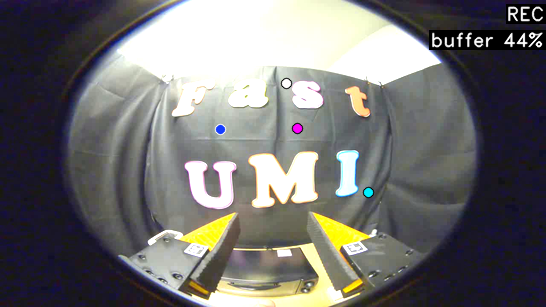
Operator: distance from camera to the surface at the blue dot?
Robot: Somewhere near 68.0 cm.
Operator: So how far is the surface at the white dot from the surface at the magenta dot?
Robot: Somewhere around 36.6 cm.
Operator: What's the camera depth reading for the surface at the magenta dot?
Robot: That's 72.6 cm.
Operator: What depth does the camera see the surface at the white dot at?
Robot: Depth: 76.1 cm.
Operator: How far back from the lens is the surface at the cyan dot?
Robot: I'd estimate 75.6 cm.
